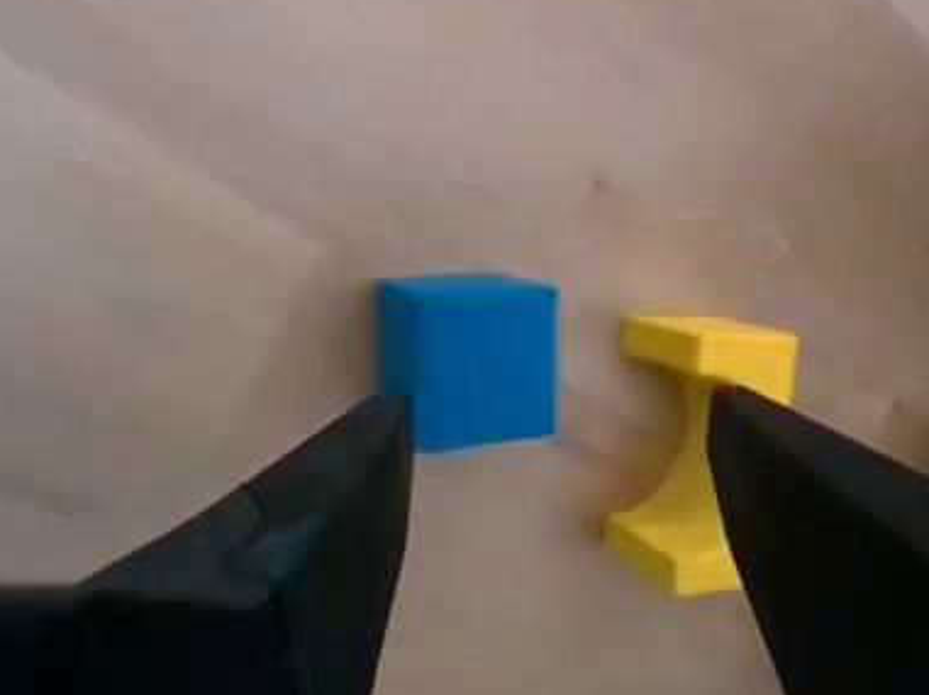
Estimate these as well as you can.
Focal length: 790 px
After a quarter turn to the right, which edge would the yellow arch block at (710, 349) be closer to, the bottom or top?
Bottom.
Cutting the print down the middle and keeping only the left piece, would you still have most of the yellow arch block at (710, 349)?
No.
